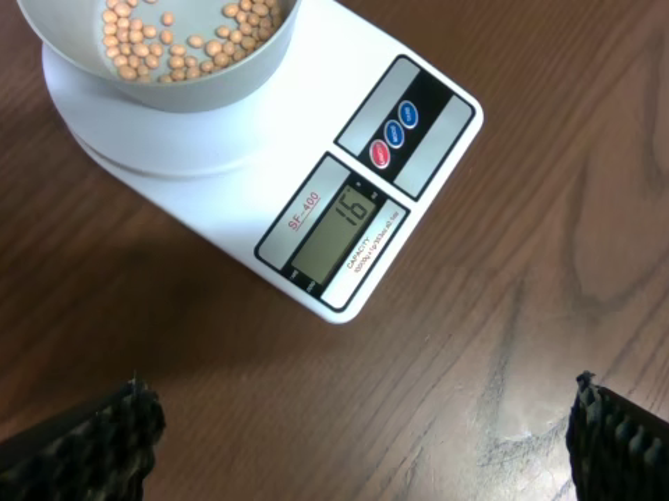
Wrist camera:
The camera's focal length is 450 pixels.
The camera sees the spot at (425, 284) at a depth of 252 mm.
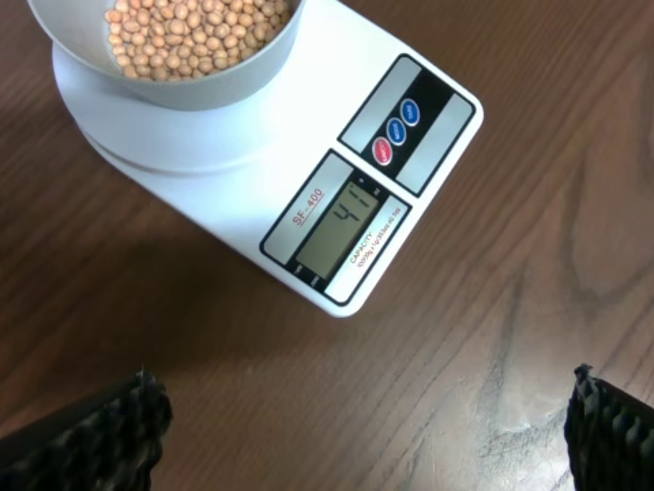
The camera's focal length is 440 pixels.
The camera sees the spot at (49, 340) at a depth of 244 mm.
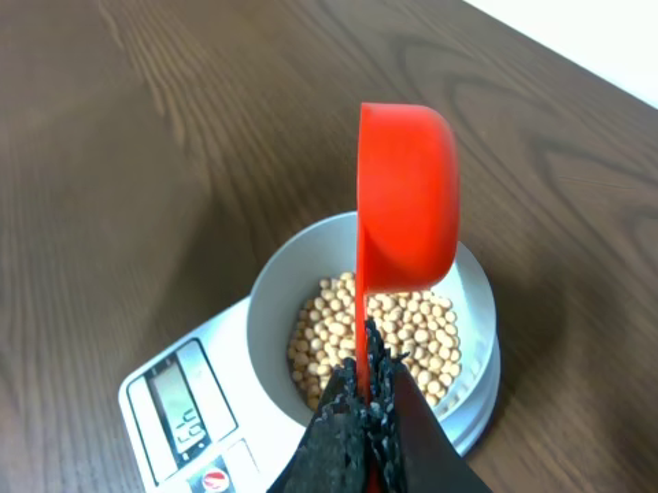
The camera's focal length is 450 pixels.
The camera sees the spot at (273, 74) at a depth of 468 mm.
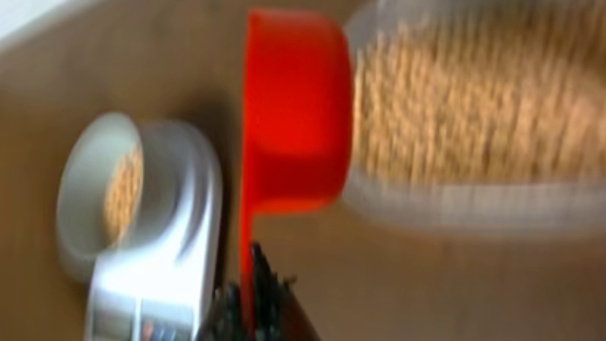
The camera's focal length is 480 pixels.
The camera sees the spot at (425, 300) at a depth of 304 mm.
